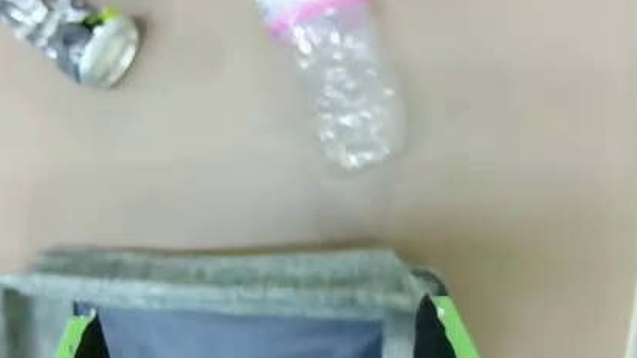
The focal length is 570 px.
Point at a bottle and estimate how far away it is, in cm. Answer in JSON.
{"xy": [313, 5], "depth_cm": 27.5}
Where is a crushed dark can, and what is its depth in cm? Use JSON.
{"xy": [93, 42], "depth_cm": 31.2}
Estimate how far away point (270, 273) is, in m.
0.29
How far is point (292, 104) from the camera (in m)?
0.33
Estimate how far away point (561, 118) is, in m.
0.29
